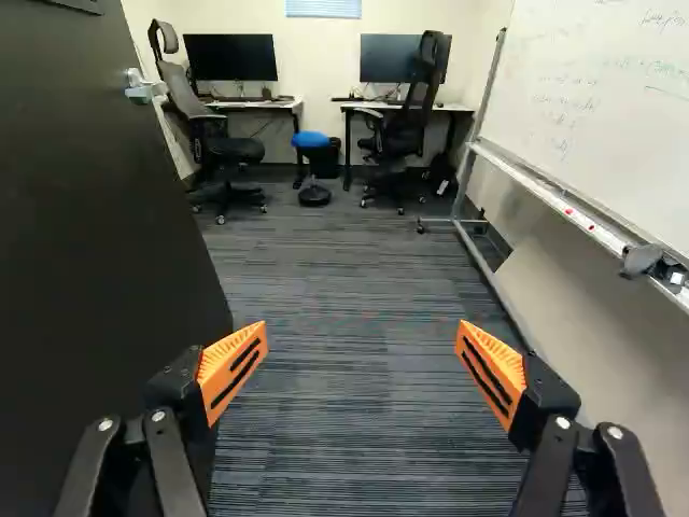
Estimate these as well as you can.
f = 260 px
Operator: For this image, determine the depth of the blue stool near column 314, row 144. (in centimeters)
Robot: The blue stool near column 314, row 144 sits 209.4cm from the camera.
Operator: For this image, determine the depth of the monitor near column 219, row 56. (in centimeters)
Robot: The monitor near column 219, row 56 sits 236.7cm from the camera.
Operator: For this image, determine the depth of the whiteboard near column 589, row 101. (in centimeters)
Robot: The whiteboard near column 589, row 101 sits 84.5cm from the camera.
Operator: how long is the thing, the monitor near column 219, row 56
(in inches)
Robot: At full length, the monitor near column 219, row 56 measures close to 31.9in.
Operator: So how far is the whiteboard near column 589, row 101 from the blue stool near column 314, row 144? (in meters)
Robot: The distance separating the whiteboard near column 589, row 101 and the blue stool near column 314, row 144 is roughly 1.737m.
